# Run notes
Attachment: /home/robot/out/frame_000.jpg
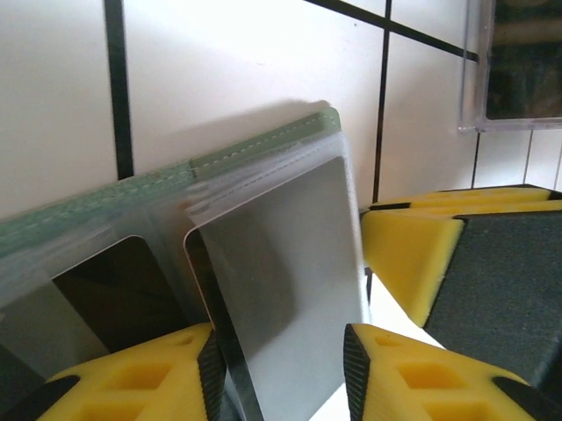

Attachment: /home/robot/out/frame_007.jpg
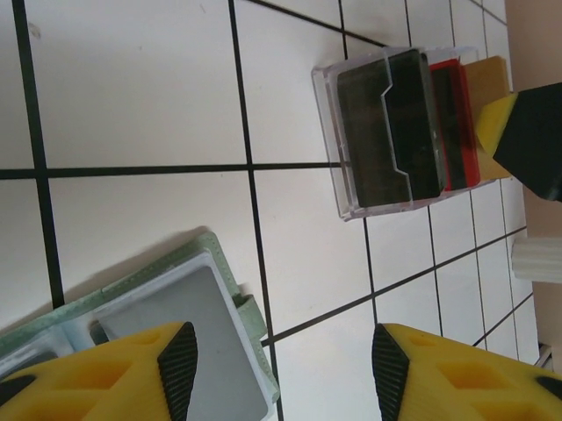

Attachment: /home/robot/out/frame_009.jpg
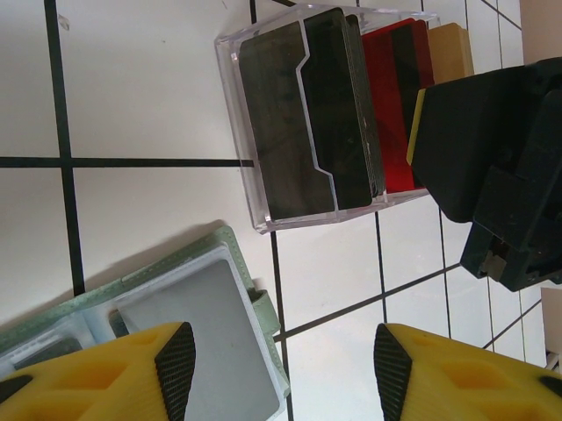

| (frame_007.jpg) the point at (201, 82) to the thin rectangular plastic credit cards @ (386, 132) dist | 0.117 meters |
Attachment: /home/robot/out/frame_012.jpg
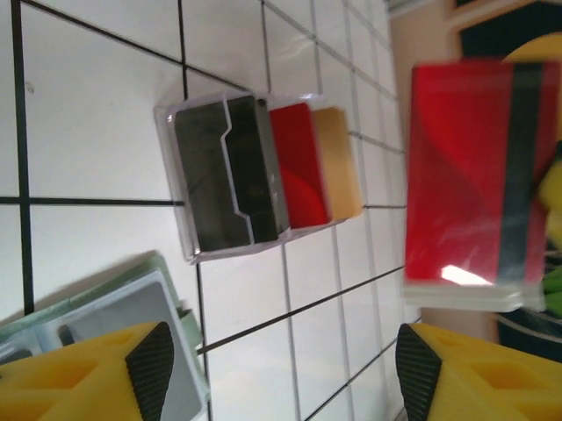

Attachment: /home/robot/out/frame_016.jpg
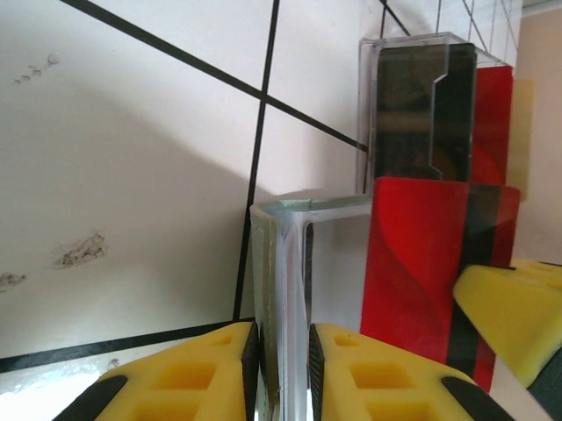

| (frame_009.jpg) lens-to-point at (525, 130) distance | 0.117 meters |
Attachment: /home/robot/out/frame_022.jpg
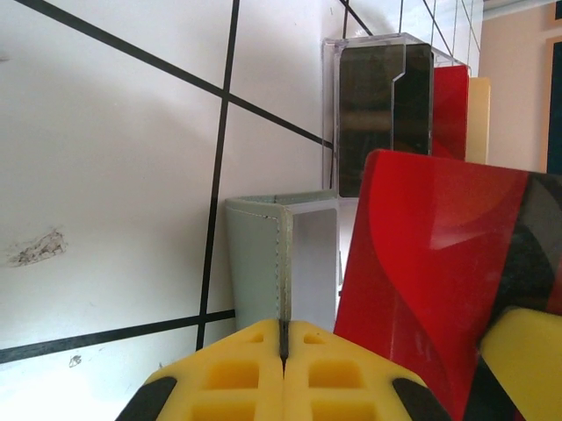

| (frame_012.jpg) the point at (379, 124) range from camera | 0.557 meters |
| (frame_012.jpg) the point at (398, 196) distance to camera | 0.592 meters |
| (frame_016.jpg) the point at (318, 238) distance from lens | 0.176 meters |
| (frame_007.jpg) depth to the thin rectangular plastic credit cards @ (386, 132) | 0.220 meters |
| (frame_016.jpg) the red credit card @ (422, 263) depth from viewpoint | 0.142 meters |
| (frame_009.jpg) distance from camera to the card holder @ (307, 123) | 0.168 meters |
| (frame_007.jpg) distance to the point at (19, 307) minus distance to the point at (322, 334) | -0.100 meters |
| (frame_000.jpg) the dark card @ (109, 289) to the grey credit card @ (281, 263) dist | 0.044 meters |
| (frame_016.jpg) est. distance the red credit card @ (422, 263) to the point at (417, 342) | 0.034 meters |
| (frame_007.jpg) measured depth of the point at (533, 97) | 0.173 meters |
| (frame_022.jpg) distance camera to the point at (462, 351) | 0.086 meters |
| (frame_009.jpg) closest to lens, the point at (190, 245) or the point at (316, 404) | the point at (190, 245) |
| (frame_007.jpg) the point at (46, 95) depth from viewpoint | 0.136 meters |
